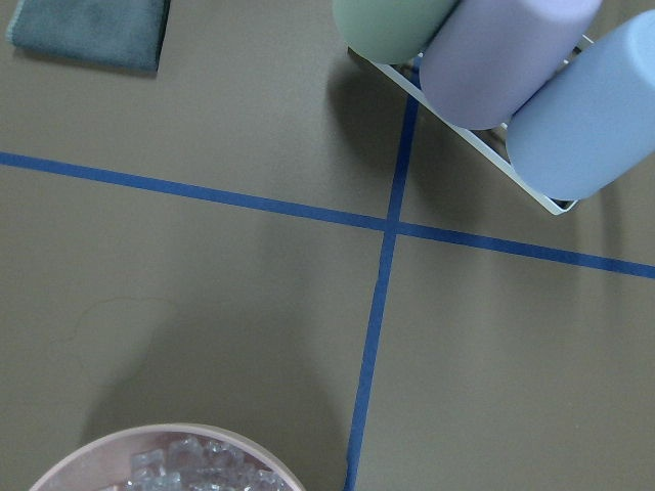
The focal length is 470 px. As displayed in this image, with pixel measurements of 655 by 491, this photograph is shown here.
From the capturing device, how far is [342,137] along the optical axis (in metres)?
0.393

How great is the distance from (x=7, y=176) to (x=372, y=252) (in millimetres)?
306

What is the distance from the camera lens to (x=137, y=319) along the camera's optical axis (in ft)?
1.226

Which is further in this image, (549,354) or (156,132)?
(156,132)

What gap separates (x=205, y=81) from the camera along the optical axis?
40.0 centimetres

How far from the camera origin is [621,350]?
37.0cm

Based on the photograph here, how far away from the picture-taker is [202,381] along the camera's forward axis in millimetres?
367

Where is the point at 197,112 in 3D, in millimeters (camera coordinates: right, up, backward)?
(-110, 111, -396)

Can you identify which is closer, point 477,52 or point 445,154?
point 477,52

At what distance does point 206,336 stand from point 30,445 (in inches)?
6.15

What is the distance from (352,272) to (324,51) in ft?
0.623

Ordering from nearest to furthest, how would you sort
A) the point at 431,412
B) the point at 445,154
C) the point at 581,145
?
1. the point at 581,145
2. the point at 431,412
3. the point at 445,154

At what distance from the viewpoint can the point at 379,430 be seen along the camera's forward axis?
1.189 ft

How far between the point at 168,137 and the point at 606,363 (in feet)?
1.297

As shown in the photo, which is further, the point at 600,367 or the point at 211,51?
the point at 211,51

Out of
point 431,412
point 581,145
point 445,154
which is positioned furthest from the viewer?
point 445,154

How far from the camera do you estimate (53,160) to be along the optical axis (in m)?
0.391

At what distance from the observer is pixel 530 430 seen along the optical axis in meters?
0.362

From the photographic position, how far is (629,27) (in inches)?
9.47

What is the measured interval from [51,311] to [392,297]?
270 mm

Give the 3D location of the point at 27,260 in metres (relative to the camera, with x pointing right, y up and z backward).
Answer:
(-0.243, -0.013, -0.380)

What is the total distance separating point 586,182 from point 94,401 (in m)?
0.385

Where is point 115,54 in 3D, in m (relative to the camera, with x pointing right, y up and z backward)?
(-0.178, 0.158, -0.393)
